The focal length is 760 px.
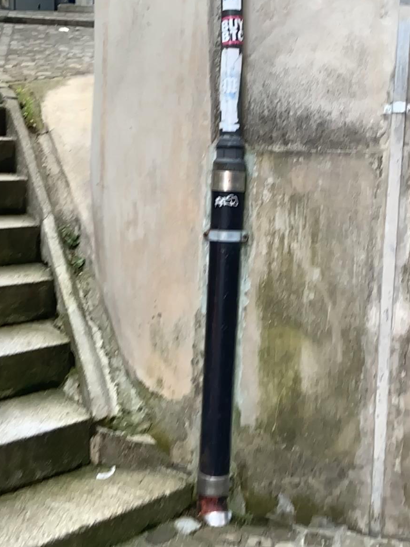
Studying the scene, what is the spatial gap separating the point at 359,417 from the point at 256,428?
355 mm

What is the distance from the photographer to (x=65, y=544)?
7.70ft

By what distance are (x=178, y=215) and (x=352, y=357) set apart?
776 mm

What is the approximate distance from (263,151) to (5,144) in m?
1.96

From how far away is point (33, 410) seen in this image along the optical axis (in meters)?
2.74

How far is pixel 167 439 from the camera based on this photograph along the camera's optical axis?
2771mm

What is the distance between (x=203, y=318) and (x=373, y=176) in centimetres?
75

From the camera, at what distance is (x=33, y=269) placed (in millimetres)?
3306

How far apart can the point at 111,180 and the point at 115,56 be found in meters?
0.46

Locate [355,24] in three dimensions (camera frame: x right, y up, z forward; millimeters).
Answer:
(513, 847, 2517)

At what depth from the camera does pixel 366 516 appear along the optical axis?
8.41 ft

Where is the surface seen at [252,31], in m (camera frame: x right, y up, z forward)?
(0.17, 0.85, 2.61)

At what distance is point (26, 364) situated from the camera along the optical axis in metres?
2.92

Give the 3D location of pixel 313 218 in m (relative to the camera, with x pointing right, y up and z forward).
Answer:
(0.37, 0.19, 2.57)

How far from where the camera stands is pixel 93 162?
2861 mm

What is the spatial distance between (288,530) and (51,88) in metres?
3.14

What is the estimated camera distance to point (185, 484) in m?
2.68

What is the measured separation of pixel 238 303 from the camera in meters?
2.62
